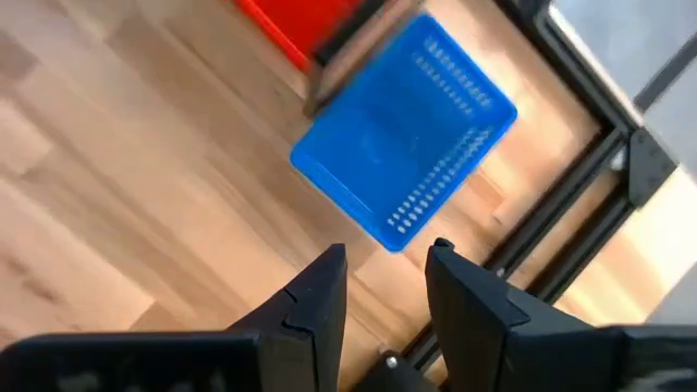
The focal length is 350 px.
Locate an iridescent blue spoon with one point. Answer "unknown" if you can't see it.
unknown

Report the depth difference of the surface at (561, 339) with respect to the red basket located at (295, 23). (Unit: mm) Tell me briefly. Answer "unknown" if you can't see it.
That's about -263 mm.

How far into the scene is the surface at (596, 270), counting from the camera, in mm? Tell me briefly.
Depth: 378 mm.

